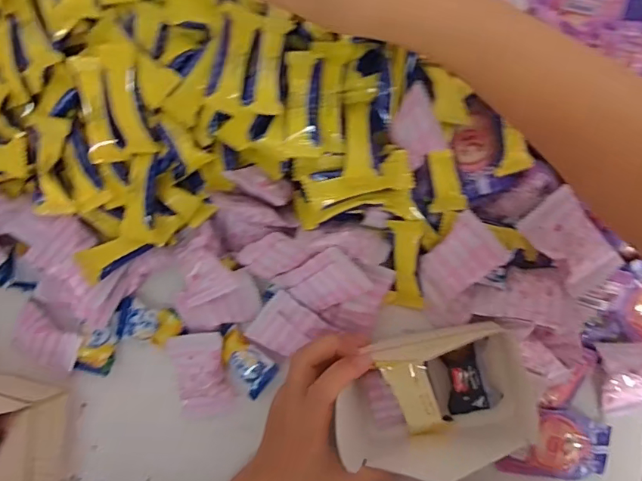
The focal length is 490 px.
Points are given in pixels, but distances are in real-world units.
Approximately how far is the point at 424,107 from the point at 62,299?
0.961ft

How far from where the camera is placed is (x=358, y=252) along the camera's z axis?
32.5 cm

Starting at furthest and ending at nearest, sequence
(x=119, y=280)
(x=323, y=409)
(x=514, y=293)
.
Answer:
(x=119, y=280), (x=514, y=293), (x=323, y=409)

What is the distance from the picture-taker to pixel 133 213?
1.120 ft

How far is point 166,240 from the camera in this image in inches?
14.07

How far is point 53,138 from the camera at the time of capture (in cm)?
34.3

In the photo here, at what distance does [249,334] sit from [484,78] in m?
0.237

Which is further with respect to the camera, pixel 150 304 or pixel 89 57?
pixel 150 304

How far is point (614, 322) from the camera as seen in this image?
1.140 ft

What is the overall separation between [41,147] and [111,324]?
0.137 meters

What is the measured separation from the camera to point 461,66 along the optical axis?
24.6 centimetres

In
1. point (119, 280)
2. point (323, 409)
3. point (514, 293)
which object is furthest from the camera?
point (119, 280)

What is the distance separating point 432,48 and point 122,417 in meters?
0.356

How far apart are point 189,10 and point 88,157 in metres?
0.119

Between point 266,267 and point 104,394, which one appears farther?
point 104,394

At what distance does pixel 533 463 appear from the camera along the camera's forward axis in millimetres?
351

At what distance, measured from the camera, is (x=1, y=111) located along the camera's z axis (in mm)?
345

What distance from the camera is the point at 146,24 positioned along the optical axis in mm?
327

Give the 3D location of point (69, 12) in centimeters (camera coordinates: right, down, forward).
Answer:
(-15.7, -14.2, 31.2)

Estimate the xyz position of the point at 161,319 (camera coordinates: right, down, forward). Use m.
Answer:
(-0.121, 0.060, 0.375)

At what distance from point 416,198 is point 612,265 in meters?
0.138

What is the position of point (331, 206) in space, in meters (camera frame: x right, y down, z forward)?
(0.007, -0.022, 0.329)

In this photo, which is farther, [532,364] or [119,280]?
[119,280]
